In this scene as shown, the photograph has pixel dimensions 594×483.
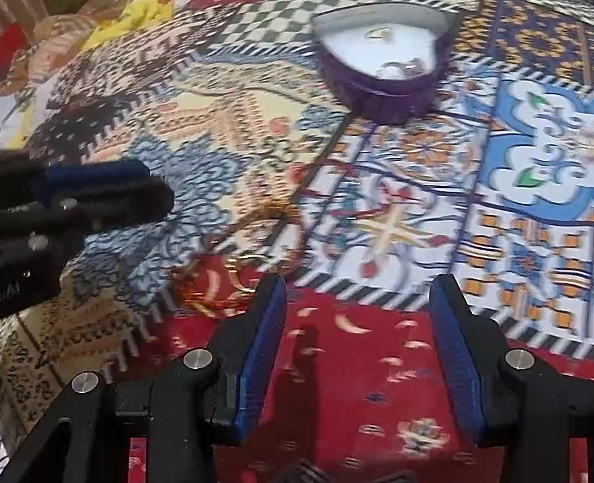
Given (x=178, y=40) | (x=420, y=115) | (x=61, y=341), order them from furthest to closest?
(x=178, y=40) > (x=420, y=115) > (x=61, y=341)

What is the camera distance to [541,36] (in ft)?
0.802

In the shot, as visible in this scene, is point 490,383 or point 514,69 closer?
point 490,383

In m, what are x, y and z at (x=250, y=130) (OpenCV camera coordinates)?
(-0.030, -0.067, 0.230)

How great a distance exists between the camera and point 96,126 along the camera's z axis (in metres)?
0.267

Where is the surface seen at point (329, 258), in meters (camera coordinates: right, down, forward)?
(0.014, 0.008, 0.172)

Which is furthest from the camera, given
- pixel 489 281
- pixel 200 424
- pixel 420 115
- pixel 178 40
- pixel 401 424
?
pixel 178 40

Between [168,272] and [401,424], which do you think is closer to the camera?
[401,424]

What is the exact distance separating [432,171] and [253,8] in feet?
0.820

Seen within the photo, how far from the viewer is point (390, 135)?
0.712 feet

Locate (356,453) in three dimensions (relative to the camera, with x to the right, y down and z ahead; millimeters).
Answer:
(16, 67, 109)

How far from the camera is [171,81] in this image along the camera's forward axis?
11.69 inches

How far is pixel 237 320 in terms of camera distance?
101 mm

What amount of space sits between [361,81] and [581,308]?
168 millimetres

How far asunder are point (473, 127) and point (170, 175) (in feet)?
0.633

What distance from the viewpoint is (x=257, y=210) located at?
0.654 feet

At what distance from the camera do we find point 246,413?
76 millimetres

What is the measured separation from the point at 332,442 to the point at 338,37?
23.9 centimetres

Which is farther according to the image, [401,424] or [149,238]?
[149,238]

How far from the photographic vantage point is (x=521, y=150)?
0.194 meters

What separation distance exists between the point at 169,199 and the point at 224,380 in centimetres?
10.5

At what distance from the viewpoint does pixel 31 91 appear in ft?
2.267

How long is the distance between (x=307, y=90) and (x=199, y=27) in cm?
17.3
